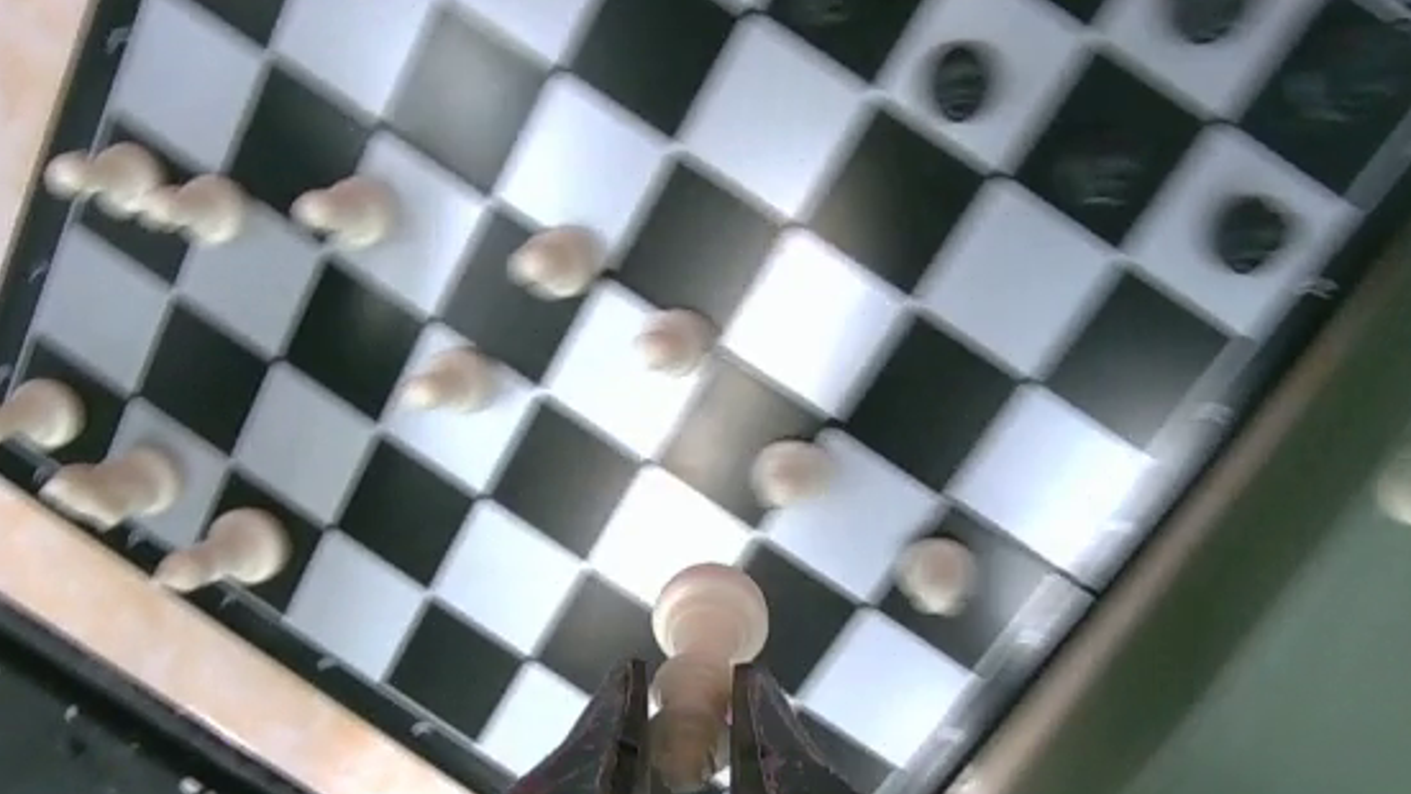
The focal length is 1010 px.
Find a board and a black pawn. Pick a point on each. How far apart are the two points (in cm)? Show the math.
Board: at (1015, 201), depth ≈ 21.3 cm
Black pawn: at (964, 67), depth ≈ 20.8 cm
Gap in the image plane ≈ 2.9 cm
Depth gap = 21.3 - 20.8 = 0.5 cm
Total distance = √(gap in the image plane² + depth gap²) = √(2.9² + 0.5²) = 2.9 cm
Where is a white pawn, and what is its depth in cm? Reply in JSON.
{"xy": [42, 413], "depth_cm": 25.9}
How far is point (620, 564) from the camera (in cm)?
25.3
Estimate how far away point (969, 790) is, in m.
0.268
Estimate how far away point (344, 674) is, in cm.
27.6
